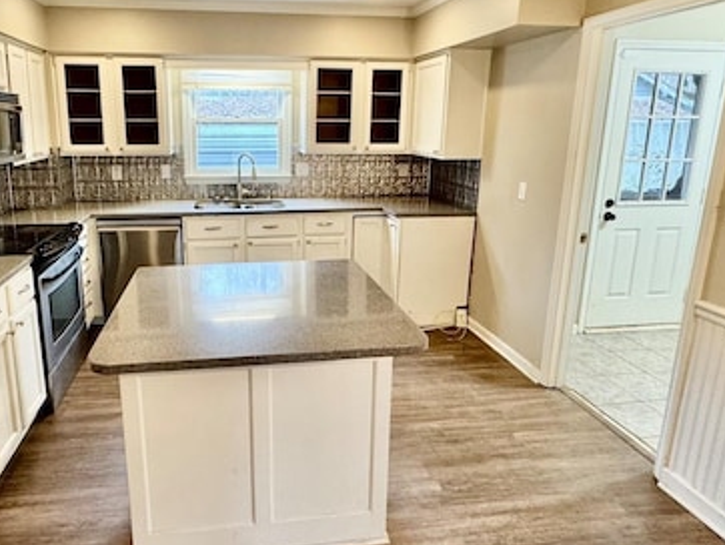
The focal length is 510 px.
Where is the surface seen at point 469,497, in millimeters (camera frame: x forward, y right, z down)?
(2402, 427, 953)

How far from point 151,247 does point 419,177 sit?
2475 mm

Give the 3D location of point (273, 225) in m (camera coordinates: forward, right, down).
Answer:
(3.94, -0.73, -0.38)

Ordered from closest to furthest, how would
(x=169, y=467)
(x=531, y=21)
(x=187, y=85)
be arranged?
(x=169, y=467) < (x=531, y=21) < (x=187, y=85)

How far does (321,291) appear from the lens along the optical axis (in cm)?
213

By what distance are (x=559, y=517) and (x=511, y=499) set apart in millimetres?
184

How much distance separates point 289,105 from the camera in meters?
4.32

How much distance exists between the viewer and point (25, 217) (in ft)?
11.0

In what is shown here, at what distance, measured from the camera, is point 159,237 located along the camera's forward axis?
147 inches

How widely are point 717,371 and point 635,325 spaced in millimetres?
2241

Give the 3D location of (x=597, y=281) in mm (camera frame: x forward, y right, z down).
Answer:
(4281, 1743, 36)

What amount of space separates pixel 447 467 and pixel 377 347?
1.18m

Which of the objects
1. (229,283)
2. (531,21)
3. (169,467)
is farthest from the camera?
(531,21)

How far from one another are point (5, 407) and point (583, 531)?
2501mm

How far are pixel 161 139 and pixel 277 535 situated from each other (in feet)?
10.0

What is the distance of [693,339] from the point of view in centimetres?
244

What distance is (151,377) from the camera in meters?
1.66

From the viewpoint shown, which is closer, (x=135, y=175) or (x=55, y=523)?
(x=55, y=523)

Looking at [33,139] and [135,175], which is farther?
[135,175]

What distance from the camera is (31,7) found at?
3086 mm

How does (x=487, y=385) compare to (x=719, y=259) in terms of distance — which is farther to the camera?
(x=487, y=385)

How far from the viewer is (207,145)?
4241 millimetres

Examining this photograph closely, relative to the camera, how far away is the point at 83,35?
347cm
